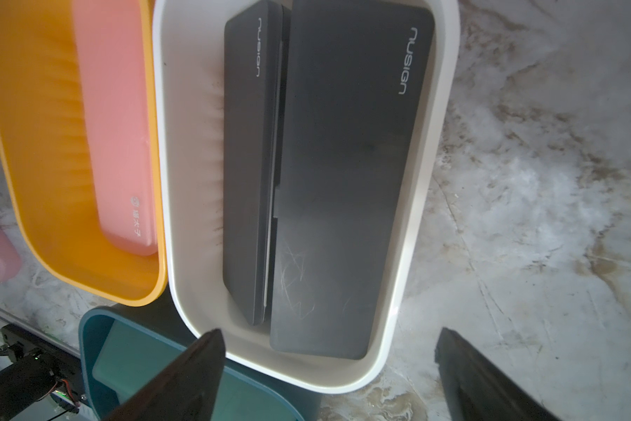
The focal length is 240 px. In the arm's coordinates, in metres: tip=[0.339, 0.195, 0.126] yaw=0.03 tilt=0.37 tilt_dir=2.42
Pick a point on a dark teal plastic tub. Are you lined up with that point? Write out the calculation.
Dark teal plastic tub: pixel (249, 393)
Going straight down, the gripper lands at: (357, 279)
Gap right in the picture ≈ -0.089 m
Gap up in the picture ≈ -0.113 m
Picture right, in the arm's axes = (cos(yaw), sin(yaw)) = (cos(0.03), sin(0.03)) = (1.000, 0.030)
Picture up, in the arm's axes = (-sin(yaw), cos(yaw)) = (-0.030, 1.000)
Move = gap right · picture right + gap up · picture up = -0.089 · (1.000, 0.030) + (-0.113) · (-0.030, 1.000) = (-0.086, -0.116) m
Target = tip + move = (0.339, 0.195) + (-0.086, -0.116) = (0.253, 0.079) m
Length of the move = √((-0.086)² + (-0.116)²) = 0.144 m
Lined up (within 0.02 m)? 0.144 ≥ 0.02, so no
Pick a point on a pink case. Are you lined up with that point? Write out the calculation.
Pink case: pixel (106, 21)
Going straight down, the gripper lands at: (357, 279)
Gap right in the picture ≈ -0.210 m
Gap up in the picture ≈ 0.166 m
Picture right, in the arm's axes = (cos(yaw), sin(yaw)) = (cos(0.03), sin(0.03)) = (1.000, 0.030)
Picture up, in the arm's axes = (-sin(yaw), cos(yaw)) = (-0.030, 1.000)
Move = gap right · picture right + gap up · picture up = -0.210 · (1.000, 0.030) + 0.166 · (-0.030, 1.000) = (-0.215, 0.160) m
Target = tip + move = (0.339, 0.195) + (-0.215, 0.160) = (0.124, 0.355) m
Length of the move = √((-0.215)² + 0.160²) = 0.268 m
Lined up (within 0.02 m)? 0.268 ≥ 0.02, so no
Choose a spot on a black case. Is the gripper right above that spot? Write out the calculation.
Black case: pixel (358, 44)
Going straight down, the gripper lands at: (357, 279)
Gap right in the picture ≈ 0.000 m
Gap up in the picture ≈ 0.118 m
Picture right, in the arm's axes = (cos(yaw), sin(yaw)) = (cos(0.03), sin(0.03)) = (1.000, 0.030)
Picture up, in the arm's axes = (-sin(yaw), cos(yaw)) = (-0.030, 1.000)
Move = gap right · picture right + gap up · picture up = 0.000 · (1.000, 0.030) + 0.118 · (-0.030, 1.000) = (-0.004, 0.118) m
Target = tip + move = (0.339, 0.195) + (-0.004, 0.118) = (0.335, 0.313) m
Length of the move = √((-0.004)² + 0.118²) = 0.118 m
Lined up (within 0.02 m)? 0.118 ≥ 0.02, so no
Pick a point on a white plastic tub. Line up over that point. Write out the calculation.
White plastic tub: pixel (190, 22)
Going straight down, the gripper lands at: (357, 279)
Gap right in the picture ≈ -0.106 m
Gap up in the picture ≈ 0.143 m
Picture right, in the arm's axes = (cos(yaw), sin(yaw)) = (cos(0.03), sin(0.03)) = (1.000, 0.030)
Picture up, in the arm's axes = (-sin(yaw), cos(yaw)) = (-0.030, 1.000)
Move = gap right · picture right + gap up · picture up = -0.106 · (1.000, 0.030) + 0.143 · (-0.030, 1.000) = (-0.110, 0.140) m
Target = tip + move = (0.339, 0.195) + (-0.110, 0.140) = (0.229, 0.335) m
Length of the move = √((-0.110)² + 0.140²) = 0.178 m
Lined up to begin with (within 0.02 m)? 0.178 ≥ 0.02, so no
